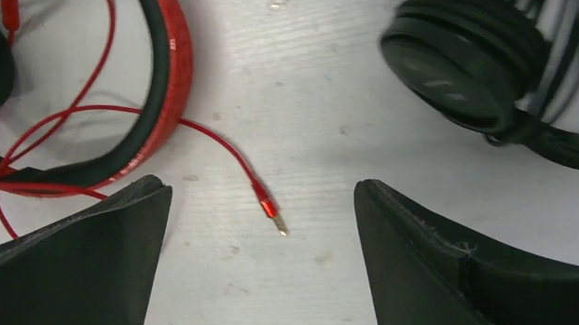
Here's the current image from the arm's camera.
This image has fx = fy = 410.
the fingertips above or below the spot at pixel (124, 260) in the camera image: above
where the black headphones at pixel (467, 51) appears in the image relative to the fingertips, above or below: above
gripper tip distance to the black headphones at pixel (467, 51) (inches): 3.6
